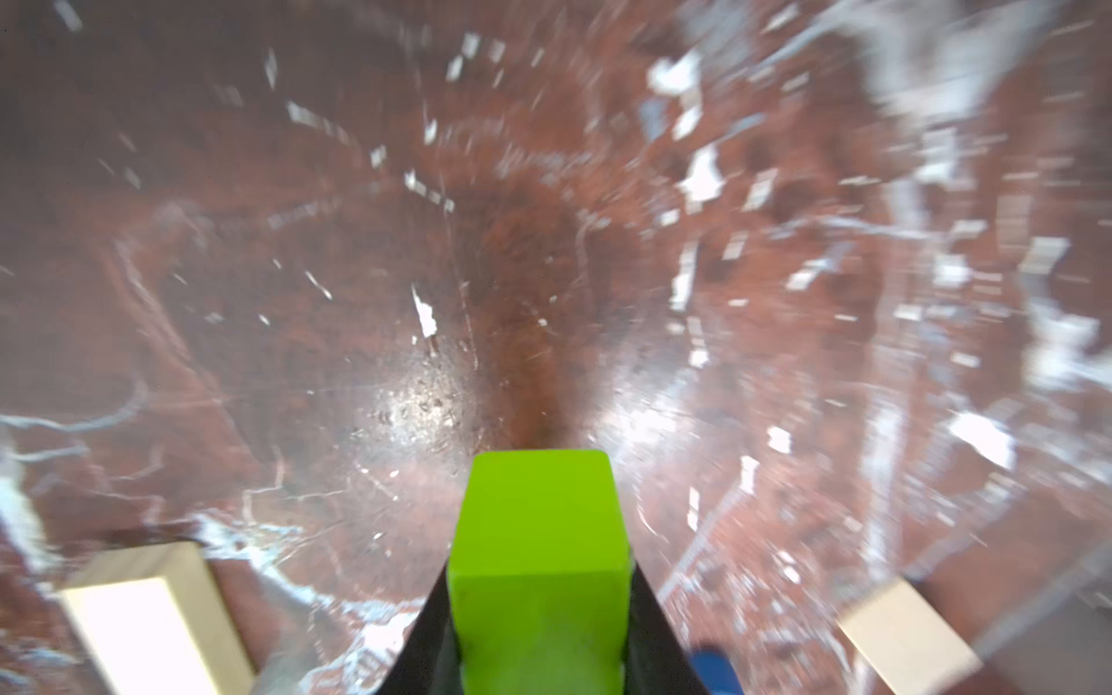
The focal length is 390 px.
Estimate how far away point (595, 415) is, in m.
0.123
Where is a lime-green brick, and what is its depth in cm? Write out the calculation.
Position in the image: (538, 563)
Edges: (447, 572), (631, 572)
Size in pixels = 631 - 447 = 184 px
True size ≈ 2.9 cm
Distance = focal length × true size / size in pixels = 390 × 2.9 / 184 = 6.1 cm
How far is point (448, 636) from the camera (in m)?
0.067
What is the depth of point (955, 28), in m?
0.098
